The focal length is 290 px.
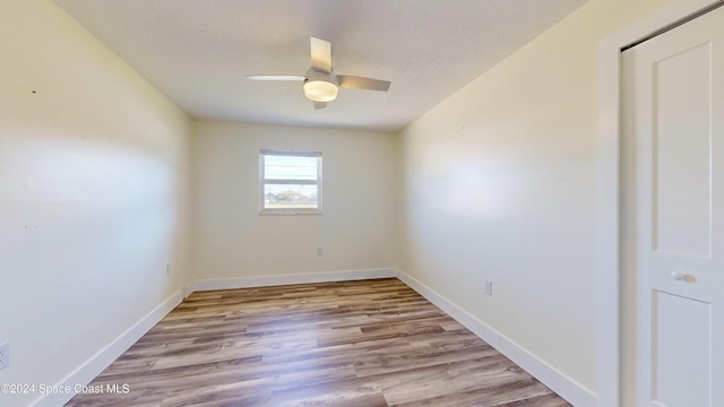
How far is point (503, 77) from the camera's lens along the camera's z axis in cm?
222

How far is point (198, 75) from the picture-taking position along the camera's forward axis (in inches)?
96.0

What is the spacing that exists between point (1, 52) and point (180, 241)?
7.91 ft

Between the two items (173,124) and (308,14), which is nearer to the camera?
(308,14)

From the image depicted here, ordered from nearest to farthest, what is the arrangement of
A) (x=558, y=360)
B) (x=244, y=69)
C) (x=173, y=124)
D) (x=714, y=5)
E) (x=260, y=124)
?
1. (x=714, y=5)
2. (x=558, y=360)
3. (x=244, y=69)
4. (x=173, y=124)
5. (x=260, y=124)

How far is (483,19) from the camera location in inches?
67.7

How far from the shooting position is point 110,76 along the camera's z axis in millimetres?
2051

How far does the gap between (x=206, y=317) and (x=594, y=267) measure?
3.23 meters

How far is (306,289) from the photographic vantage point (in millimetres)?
3812

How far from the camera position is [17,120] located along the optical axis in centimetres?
137

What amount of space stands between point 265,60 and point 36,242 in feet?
5.68

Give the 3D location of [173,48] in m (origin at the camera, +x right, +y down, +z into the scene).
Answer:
(-1.32, -1.09, 2.02)

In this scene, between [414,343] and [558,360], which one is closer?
[558,360]

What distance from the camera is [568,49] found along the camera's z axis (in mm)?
1706

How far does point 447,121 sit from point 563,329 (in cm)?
209

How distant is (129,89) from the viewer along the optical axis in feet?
7.51

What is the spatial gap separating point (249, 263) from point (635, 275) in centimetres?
387

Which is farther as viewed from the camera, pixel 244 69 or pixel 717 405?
pixel 244 69

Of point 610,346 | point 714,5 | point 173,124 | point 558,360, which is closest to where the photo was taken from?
point 714,5

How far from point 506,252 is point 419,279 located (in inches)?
65.8

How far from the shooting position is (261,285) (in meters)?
3.96

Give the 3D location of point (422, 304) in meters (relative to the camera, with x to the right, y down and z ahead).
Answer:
(0.69, 1.15, 3.28)

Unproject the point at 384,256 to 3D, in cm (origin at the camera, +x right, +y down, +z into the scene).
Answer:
(34, 81, 447)
